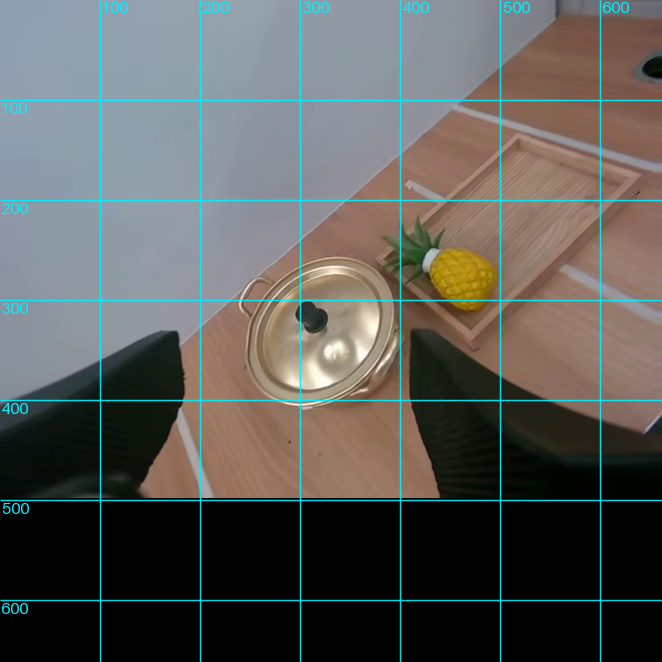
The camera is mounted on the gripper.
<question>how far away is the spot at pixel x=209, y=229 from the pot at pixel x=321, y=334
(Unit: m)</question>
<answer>0.222</answer>
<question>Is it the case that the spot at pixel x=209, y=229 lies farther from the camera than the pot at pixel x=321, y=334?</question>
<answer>Yes.</answer>
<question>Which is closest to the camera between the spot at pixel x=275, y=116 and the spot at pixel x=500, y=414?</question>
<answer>spot at pixel x=500, y=414</answer>
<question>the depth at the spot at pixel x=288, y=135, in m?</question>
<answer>0.524</answer>
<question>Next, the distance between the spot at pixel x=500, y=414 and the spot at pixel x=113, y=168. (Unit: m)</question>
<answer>0.457</answer>
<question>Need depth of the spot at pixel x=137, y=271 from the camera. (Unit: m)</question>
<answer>0.499</answer>
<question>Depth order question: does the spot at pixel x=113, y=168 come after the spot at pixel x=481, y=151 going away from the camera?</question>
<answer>No.</answer>
